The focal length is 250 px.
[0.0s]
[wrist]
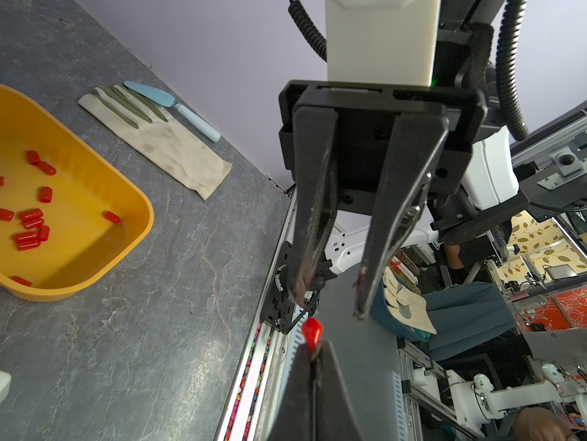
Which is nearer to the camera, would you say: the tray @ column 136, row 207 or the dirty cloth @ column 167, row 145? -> the tray
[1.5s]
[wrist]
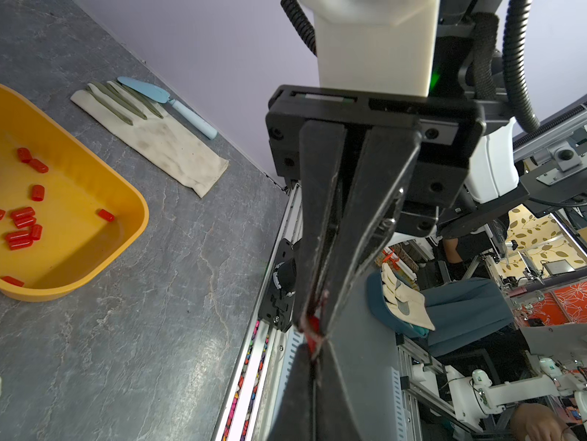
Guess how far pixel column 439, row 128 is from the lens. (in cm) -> 8.7 centimeters
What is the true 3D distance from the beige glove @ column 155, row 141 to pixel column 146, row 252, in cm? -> 20.6 centimeters
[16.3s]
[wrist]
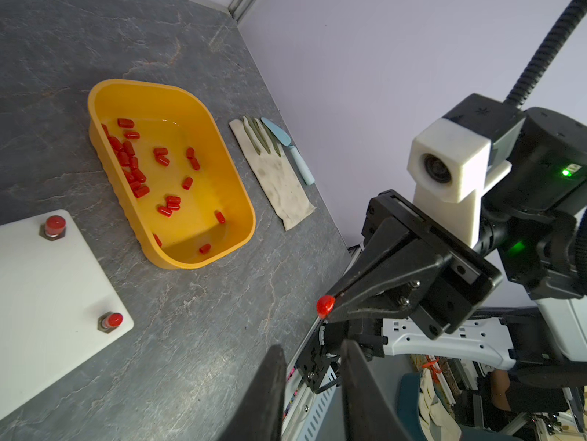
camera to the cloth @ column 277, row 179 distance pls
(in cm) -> 57.2 centimeters
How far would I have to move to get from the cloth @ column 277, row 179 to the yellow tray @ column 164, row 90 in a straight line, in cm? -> 26.8 centimeters
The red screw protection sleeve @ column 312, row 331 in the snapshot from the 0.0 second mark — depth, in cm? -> 9.6 centimeters
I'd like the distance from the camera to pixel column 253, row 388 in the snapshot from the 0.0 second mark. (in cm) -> 42.0 centimeters
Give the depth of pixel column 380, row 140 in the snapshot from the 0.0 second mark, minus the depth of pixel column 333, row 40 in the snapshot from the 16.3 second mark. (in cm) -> -49.6 centimeters
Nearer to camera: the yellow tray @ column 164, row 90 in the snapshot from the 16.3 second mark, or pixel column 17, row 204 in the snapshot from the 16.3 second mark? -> pixel column 17, row 204 in the snapshot from the 16.3 second mark
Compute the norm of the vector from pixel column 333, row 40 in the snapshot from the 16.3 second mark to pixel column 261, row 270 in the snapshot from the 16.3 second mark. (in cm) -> 54.2 centimeters
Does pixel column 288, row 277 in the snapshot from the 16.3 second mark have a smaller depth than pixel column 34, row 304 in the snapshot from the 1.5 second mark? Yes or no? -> no
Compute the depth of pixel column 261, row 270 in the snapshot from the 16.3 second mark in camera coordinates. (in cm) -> 47.5 centimeters
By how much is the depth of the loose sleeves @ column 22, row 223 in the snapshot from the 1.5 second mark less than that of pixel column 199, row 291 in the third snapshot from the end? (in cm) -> 11.6 centimeters
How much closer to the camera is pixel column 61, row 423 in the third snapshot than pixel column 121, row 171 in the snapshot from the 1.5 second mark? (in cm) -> 17.8 centimeters
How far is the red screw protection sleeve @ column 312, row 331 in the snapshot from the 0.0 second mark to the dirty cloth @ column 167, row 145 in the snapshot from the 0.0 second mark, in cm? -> 51.1 centimeters
